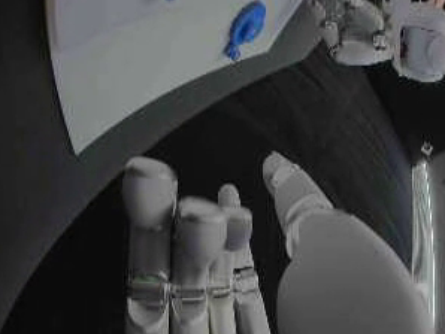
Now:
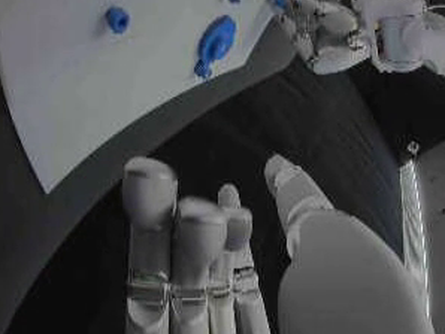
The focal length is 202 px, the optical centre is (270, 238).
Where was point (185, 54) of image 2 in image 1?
[219, 34]
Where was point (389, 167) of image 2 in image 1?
[401, 166]
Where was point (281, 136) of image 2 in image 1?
[296, 126]
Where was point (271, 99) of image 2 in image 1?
[287, 89]
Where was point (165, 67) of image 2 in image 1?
[199, 44]
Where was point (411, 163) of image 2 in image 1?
[424, 164]
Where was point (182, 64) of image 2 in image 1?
[215, 44]
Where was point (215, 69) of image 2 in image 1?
[243, 52]
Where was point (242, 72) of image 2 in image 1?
[266, 58]
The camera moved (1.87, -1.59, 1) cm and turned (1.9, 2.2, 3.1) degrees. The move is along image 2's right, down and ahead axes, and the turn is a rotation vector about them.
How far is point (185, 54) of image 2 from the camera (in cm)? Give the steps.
In image 1: (219, 34)
Lens distortion: too large to triangulate
Depth ≈ 18.8 cm
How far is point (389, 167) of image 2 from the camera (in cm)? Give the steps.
In image 1: (401, 166)
Lens distortion: too large to triangulate
Depth ≈ 193.6 cm
